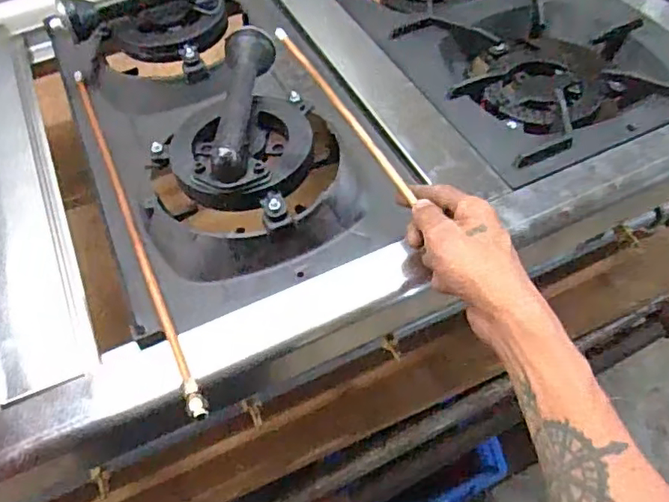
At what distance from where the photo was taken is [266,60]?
1.897 feet

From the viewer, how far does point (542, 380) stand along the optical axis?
348 millimetres

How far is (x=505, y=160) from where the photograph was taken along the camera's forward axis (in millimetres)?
556

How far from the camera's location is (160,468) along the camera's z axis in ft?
2.175

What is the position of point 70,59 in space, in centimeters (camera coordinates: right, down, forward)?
(-31.9, -23.1, 70.5)

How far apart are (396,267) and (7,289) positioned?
0.333 metres

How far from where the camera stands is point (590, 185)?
1.729 feet

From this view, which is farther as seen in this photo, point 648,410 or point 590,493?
point 648,410

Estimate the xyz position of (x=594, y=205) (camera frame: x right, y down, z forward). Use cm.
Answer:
(23.4, -4.1, 52.5)

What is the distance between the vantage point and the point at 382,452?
2.385 ft

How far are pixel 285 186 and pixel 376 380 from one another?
1.026 feet

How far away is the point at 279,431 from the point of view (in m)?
0.707

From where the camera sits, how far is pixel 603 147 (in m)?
0.545

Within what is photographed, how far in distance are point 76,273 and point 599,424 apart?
1.453 feet

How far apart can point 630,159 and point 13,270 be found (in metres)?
0.560

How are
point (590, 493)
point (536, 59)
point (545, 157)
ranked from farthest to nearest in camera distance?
point (536, 59) → point (545, 157) → point (590, 493)

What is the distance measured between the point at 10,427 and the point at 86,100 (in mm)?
384

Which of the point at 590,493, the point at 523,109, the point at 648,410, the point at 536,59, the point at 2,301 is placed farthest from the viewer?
the point at 648,410

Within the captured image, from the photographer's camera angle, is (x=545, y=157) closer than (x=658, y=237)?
Yes

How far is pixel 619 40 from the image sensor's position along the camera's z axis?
66.0 centimetres

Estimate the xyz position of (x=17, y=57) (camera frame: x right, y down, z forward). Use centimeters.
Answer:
(-38.5, -23.6, 71.0)

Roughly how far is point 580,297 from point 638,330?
0.284 ft

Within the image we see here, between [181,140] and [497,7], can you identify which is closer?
[181,140]
